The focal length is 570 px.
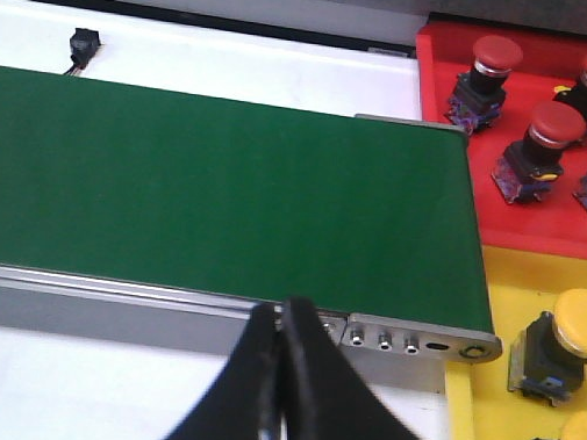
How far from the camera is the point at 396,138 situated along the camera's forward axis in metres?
0.38

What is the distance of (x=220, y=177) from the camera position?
1.127 feet

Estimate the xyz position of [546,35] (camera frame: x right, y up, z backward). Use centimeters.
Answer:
(22.8, 16.6, -51.1)

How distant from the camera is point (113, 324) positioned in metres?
0.33

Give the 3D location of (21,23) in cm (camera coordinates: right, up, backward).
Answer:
(-25.1, 18.1, -51.8)

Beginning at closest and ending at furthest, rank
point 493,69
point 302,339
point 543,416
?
point 302,339 < point 543,416 < point 493,69

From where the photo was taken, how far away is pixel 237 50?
0.53 meters

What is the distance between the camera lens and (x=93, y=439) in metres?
0.31

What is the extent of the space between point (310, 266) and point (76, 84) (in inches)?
8.06

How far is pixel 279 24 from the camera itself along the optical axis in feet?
1.78

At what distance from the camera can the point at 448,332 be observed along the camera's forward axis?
0.965 feet

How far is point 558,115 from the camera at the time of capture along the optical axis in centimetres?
39.4

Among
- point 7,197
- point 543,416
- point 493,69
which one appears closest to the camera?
point 7,197

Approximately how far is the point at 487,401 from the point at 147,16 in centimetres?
44.7

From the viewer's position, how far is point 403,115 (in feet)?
1.62

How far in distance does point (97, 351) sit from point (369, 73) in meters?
0.34

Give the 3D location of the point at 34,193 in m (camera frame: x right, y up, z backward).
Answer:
(-0.147, 0.015, -0.322)

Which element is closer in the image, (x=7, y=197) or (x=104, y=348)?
(x=7, y=197)

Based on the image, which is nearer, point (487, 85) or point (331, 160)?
point (331, 160)

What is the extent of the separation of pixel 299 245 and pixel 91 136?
14.9 cm

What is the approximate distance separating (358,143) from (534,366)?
0.17 m

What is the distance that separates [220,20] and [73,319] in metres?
0.34

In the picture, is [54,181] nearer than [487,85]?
Yes
